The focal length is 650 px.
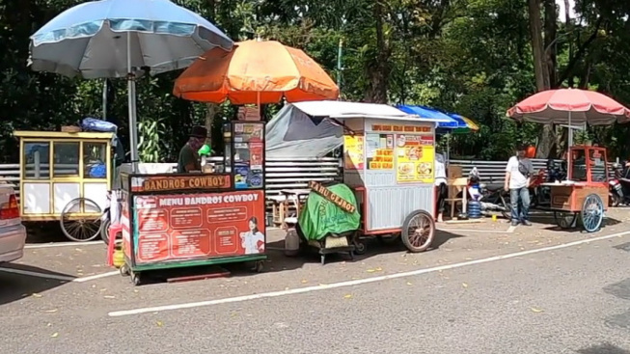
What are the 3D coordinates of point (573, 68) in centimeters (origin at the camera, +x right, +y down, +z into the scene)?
(983, -415, 2464)

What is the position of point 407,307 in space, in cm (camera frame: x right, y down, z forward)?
(92, 129, 643)

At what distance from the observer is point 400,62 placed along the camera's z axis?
59.2ft

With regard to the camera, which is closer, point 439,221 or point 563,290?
point 563,290

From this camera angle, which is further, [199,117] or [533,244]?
[199,117]

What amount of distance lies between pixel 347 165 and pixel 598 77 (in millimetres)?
18723

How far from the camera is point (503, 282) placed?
762cm

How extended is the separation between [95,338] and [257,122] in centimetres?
366

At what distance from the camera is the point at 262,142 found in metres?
8.27

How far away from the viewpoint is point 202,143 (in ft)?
29.6

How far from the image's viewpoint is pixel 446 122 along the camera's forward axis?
1404cm

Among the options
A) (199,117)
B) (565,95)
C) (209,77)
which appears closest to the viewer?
(209,77)

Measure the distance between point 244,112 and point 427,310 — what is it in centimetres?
359

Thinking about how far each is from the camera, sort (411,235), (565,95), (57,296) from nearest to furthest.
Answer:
1. (57,296)
2. (411,235)
3. (565,95)

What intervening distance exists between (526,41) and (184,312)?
2254cm

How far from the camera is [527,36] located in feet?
81.6

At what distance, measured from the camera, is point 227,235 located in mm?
7918

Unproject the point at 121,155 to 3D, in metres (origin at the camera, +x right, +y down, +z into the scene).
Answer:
(-3.51, -0.38, 11.73)

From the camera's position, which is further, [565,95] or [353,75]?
[353,75]

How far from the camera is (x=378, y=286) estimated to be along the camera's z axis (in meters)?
7.38

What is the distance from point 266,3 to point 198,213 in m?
9.71

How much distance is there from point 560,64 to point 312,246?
22.7 m

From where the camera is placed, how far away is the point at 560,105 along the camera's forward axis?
12.7 m
